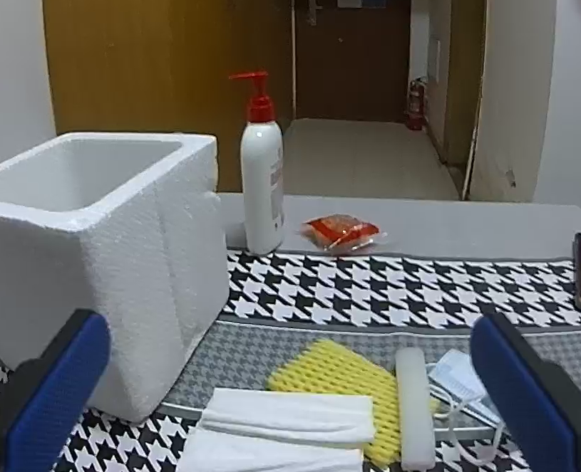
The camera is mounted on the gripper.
what is distance of the pump bottle located at (261, 188) to the camera
approx. 0.456 m
Is the face mask located at (460, 387) nearer to the point the photo was taken from than the table located at (360, 295)?
yep
Give me the range from the camera to the white bar located at (415, 408).
approx. 0.272 m
Estimate the camera's range to the red packet located at (342, 234).
approx. 0.482 m
is the dark door located at (353, 10) further away than 8 m from cam
nope
